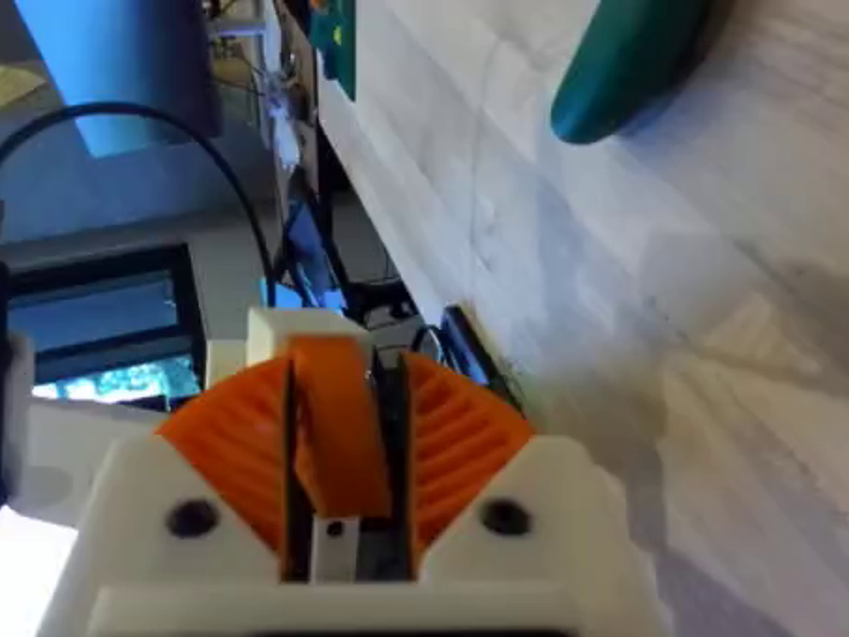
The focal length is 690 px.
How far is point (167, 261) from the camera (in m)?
3.870
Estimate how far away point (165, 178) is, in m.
3.764
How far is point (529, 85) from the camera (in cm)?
34.7
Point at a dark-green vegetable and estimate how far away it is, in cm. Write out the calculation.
Position in the image: (647, 68)
Edge pixels: (580, 44), (671, 87)
Span in pixels = sqrt((671 - 580)**2 + (87 - 44)**2) = 101 px
Real span ~ 3.7 cm
Distance = focal length * real span / span in pixels = 690 * 3.7 / 101 = 25.3 cm
